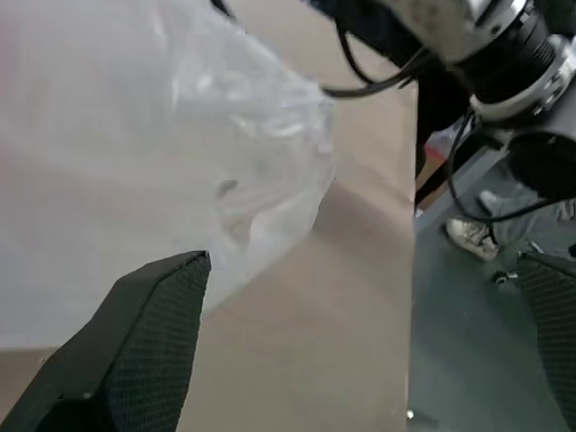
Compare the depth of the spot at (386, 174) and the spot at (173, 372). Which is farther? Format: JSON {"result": "spot at (386, 174)"}
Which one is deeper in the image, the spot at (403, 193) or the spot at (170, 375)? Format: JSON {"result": "spot at (403, 193)"}
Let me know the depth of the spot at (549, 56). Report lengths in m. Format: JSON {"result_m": 0.261}
